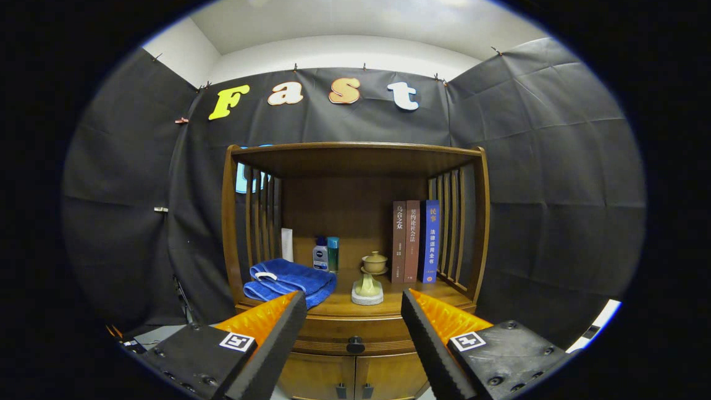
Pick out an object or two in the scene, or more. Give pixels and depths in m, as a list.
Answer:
- folded blue towel [290, 281]: 0.395 m

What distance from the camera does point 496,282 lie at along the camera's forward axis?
0.741 meters

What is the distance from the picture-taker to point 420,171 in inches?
23.44

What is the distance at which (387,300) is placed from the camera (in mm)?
416

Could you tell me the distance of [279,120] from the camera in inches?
44.17

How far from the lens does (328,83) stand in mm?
1209

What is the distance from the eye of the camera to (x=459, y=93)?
1.170 metres

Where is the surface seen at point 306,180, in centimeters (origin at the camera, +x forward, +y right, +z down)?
(70.7, -17.4, -8.2)

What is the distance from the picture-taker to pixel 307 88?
1.184 meters

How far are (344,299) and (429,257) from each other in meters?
0.263

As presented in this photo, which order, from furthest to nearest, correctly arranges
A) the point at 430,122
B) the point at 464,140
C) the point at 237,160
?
1. the point at 430,122
2. the point at 464,140
3. the point at 237,160

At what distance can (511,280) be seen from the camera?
0.662 meters

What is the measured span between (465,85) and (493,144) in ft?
2.289

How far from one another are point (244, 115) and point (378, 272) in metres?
1.313

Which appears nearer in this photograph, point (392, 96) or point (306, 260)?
point (306, 260)

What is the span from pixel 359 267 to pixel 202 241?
0.971 metres

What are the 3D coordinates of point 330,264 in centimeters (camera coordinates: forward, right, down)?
(61.7, -8.2, 23.8)

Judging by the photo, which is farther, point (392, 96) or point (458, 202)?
point (392, 96)
